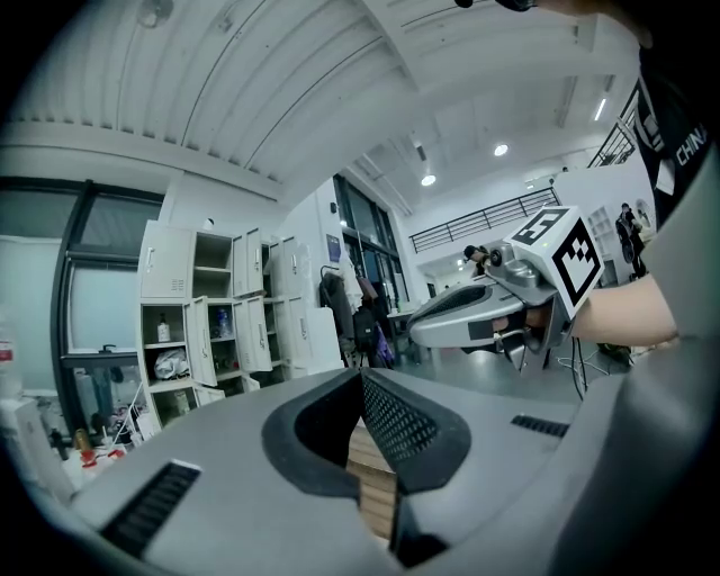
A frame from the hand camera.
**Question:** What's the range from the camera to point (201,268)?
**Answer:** That's 83.3 centimetres.

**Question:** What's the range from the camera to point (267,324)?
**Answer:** That's 123.0 centimetres.

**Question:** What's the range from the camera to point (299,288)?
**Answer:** That's 115.0 centimetres.

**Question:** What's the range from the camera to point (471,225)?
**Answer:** That's 557.0 centimetres.

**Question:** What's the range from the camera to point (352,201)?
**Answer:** That's 441.8 centimetres.

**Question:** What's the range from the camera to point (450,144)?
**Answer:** That's 389.8 centimetres.

